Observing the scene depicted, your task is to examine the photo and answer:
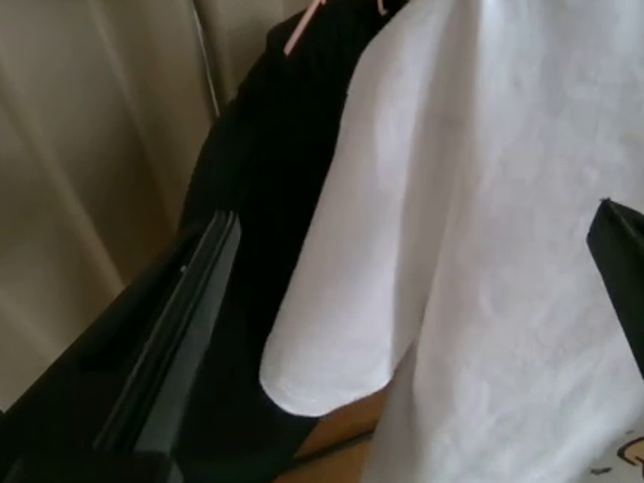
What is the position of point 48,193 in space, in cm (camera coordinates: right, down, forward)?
(-34.0, -6.1, 64.4)

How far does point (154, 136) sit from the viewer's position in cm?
64.1

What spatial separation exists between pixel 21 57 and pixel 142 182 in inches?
8.07

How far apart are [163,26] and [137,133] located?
0.153 metres

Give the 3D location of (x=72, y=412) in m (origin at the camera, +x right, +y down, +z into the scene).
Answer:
(-0.046, 0.032, 0.095)

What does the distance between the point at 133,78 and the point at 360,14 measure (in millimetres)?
306

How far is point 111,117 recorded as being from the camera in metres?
0.600

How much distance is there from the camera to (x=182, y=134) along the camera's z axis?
2.081 ft

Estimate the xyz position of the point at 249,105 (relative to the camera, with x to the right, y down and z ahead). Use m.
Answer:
(-0.039, -0.076, 0.275)

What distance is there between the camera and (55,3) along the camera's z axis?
494mm

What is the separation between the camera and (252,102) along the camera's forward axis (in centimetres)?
27.6

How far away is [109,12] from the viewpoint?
51.8 cm

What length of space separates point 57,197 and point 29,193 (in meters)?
0.030

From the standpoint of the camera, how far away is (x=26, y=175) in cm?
61.8

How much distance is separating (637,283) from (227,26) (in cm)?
51.9

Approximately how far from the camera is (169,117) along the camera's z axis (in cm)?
61.4

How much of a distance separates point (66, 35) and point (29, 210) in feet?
0.812

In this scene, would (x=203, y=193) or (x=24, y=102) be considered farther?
(x=24, y=102)

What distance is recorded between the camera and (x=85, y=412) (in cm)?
9.5
